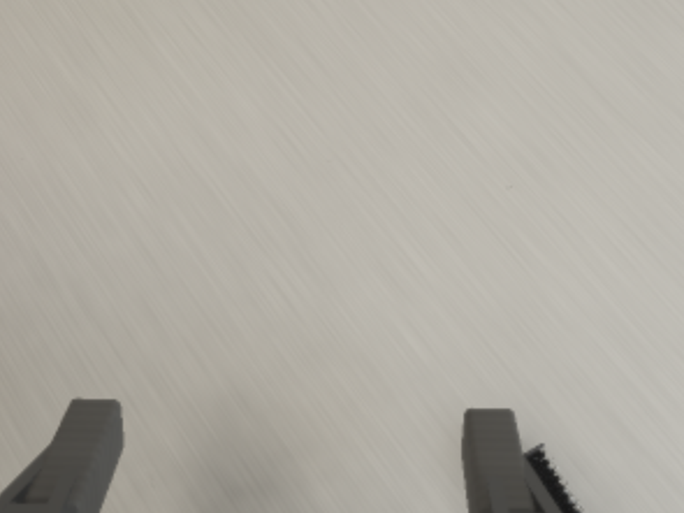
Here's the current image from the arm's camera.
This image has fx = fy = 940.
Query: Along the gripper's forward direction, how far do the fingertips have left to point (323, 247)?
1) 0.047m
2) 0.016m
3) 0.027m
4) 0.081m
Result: 1
